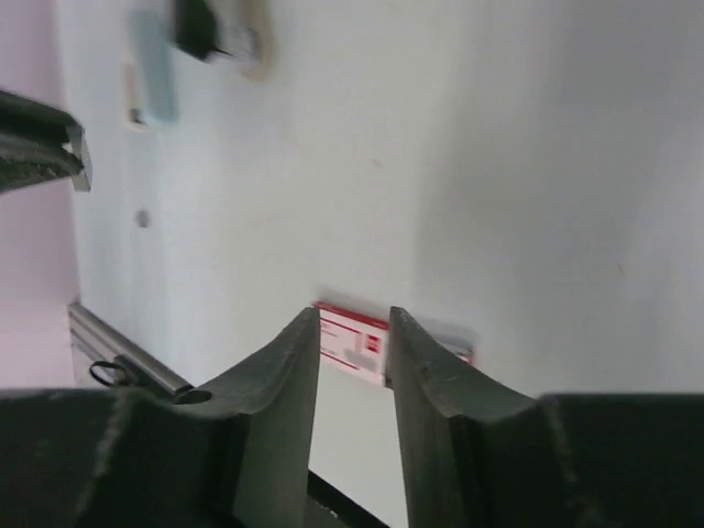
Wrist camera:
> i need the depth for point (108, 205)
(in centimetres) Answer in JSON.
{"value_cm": 55.6}
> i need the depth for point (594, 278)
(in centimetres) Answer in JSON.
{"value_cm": 19.3}
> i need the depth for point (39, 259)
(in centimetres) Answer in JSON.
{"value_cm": 66.6}
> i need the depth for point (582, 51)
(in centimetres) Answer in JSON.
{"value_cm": 18.4}
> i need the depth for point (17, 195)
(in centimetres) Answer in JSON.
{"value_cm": 63.1}
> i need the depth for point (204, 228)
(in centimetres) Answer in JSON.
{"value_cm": 40.6}
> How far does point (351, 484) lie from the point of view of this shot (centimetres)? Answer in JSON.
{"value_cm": 32.0}
